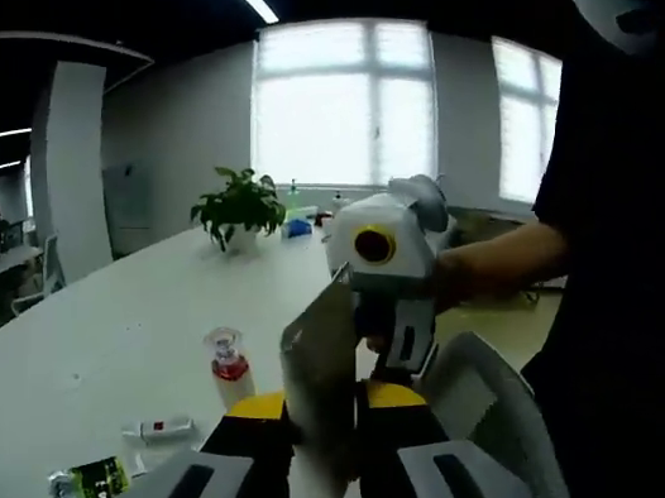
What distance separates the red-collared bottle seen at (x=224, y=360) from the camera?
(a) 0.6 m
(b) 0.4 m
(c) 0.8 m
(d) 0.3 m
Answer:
d
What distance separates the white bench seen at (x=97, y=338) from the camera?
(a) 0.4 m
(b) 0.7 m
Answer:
a
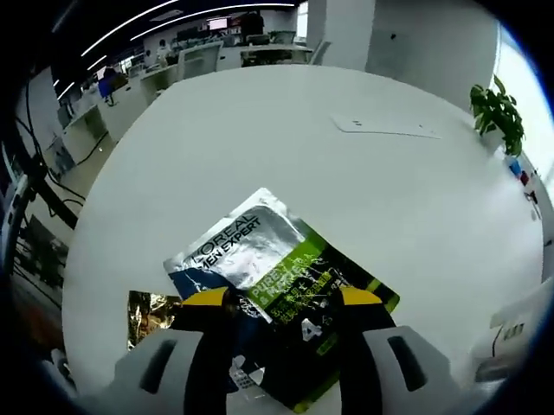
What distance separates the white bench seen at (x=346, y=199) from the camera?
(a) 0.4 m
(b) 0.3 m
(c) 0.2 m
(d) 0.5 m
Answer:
c
